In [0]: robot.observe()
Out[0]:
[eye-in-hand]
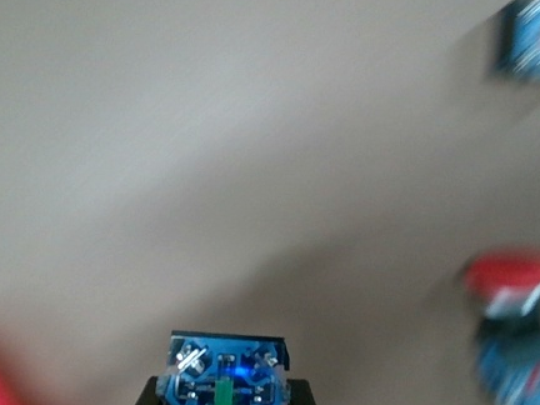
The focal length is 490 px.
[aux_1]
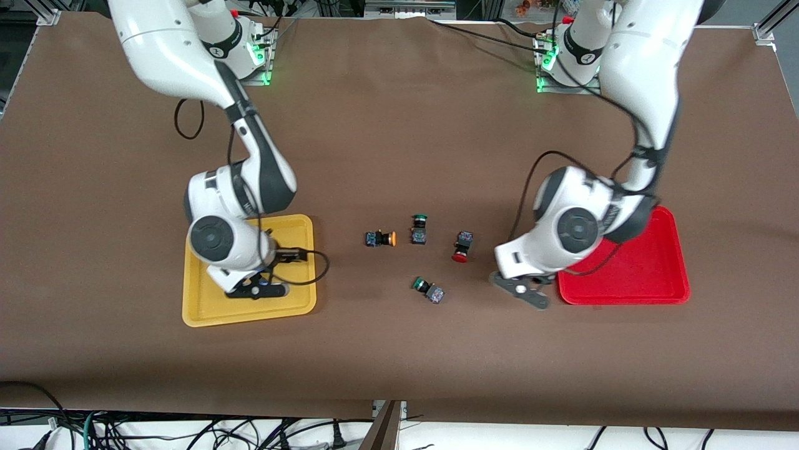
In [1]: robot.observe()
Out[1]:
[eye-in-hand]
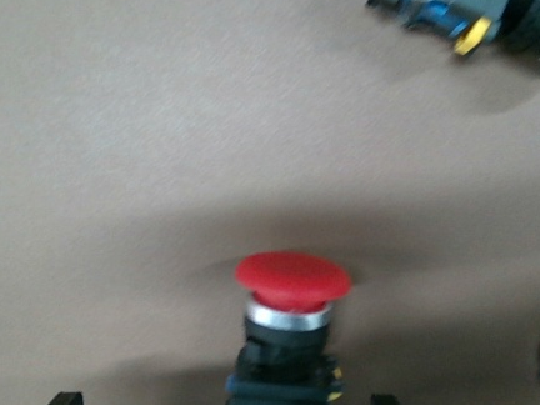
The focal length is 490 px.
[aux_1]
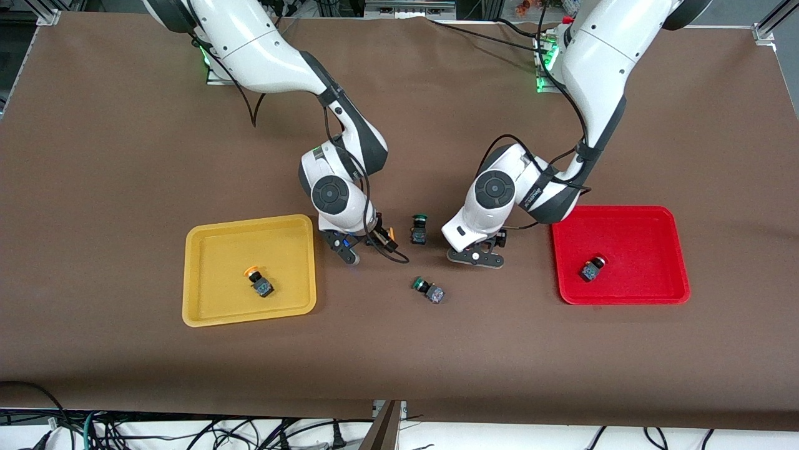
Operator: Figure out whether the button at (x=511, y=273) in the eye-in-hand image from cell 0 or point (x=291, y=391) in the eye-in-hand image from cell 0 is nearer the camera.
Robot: Point (x=291, y=391) in the eye-in-hand image from cell 0
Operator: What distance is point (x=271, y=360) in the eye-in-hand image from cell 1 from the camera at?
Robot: 6.2 inches
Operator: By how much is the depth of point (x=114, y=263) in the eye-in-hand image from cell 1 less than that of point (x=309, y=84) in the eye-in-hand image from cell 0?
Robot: 2.5 inches
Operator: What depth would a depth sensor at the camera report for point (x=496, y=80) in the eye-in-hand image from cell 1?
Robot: 6.9 inches
